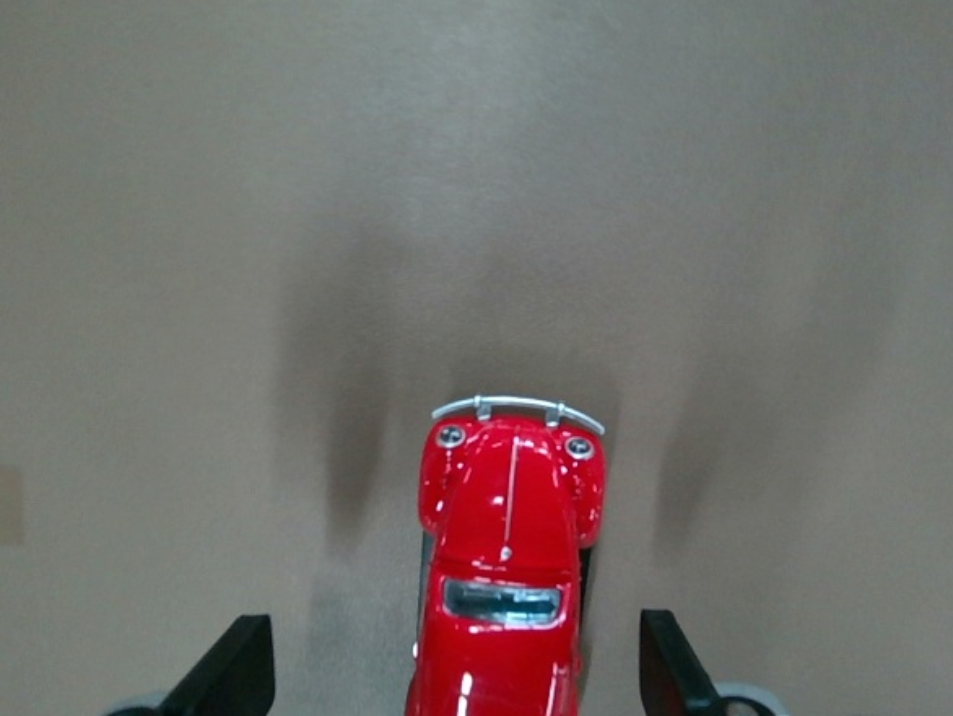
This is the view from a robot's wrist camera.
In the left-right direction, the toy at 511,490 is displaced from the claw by 13 mm to the right.
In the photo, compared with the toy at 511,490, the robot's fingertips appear lower.
